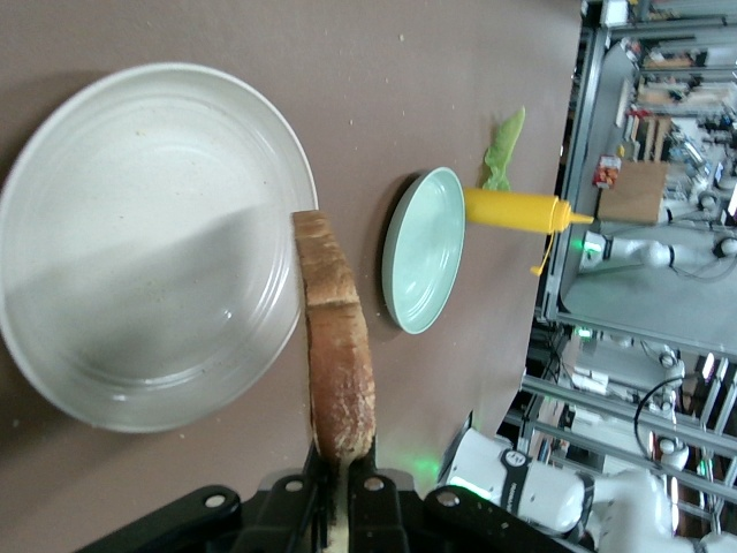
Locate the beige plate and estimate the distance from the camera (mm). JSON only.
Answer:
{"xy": [68, 380], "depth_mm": 211}

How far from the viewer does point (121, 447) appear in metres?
0.261

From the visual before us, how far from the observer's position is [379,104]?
426 mm

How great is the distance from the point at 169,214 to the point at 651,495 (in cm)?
97.1

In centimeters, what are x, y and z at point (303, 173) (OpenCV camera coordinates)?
(-4.9, -7.7, 31.8)

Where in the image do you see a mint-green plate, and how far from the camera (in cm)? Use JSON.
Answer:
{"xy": [422, 249], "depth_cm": 56.7}

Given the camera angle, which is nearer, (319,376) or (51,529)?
(319,376)

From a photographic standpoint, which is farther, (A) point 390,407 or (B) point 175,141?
(A) point 390,407

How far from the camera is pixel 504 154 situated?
74.9 centimetres

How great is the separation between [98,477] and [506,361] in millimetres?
1163

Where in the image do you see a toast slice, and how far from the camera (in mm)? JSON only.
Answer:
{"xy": [337, 353], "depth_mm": 124}

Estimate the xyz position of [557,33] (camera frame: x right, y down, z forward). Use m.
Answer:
(0.423, -0.563, 1.008)

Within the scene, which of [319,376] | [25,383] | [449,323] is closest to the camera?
[319,376]

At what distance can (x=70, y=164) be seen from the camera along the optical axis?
0.198 meters

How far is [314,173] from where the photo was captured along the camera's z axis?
1.197 ft

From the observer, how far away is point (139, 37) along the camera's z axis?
0.735ft

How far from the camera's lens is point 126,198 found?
0.735 feet

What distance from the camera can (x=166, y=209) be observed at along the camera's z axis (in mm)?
244

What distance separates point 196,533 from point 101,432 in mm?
188

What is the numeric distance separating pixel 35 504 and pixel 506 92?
0.795m
